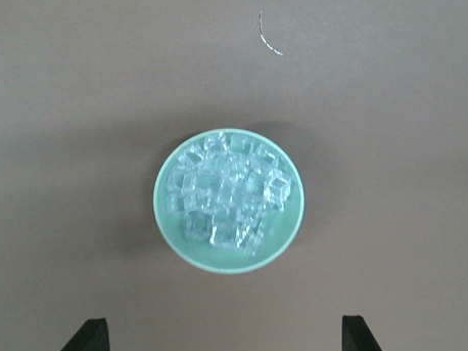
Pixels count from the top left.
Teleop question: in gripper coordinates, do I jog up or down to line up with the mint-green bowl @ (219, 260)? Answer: down
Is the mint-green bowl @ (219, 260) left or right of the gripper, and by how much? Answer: left by 1.8 centimetres
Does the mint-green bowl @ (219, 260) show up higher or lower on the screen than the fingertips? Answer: higher
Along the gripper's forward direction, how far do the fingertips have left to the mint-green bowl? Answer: about 20.8 centimetres
